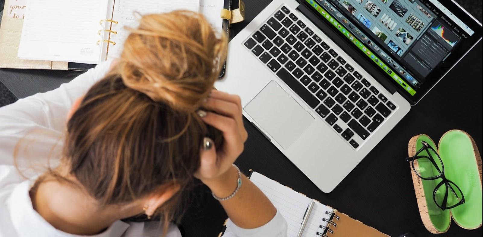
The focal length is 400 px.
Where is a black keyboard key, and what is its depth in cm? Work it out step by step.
Location: (298, 88)
Endpoints: (279, 70), (316, 105)
Apparent size = sqrt((316 - 279)^2 + (105 - 70)^2) = 51 px
Real size: about 9.2 cm
Distance from the camera = focal length * real size / apparent size = 400 * 9.2 / 51 = 72.2 cm
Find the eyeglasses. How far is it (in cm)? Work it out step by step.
Location: (434, 172)
Endpoints: (418, 150), (455, 206)
Apparent size = sqrt((455 - 418)^2 + (206 - 150)^2) = 67 px
Real size: about 11.4 cm
Distance from the camera = focal length * real size / apparent size = 400 * 11.4 / 67 = 68.1 cm
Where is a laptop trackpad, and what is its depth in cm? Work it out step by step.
Location: (279, 114)
Endpoints: (257, 94), (301, 134)
Apparent size = sqrt((301 - 257)^2 + (134 - 94)^2) = 59 px
Real size: about 10.6 cm
Distance from the camera = focal length * real size / apparent size = 400 * 10.6 / 59 = 71.9 cm
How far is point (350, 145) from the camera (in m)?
0.70
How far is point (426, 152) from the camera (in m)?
0.70
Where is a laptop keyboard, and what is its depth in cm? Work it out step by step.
Location: (320, 77)
Endpoints: (262, 24), (377, 127)
Apparent size = sqrt((377 - 262)^2 + (127 - 24)^2) = 154 px
Real size: about 27.9 cm
Distance from the camera = focal length * real size / apparent size = 400 * 27.9 / 154 = 72.5 cm
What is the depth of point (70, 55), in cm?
69.3
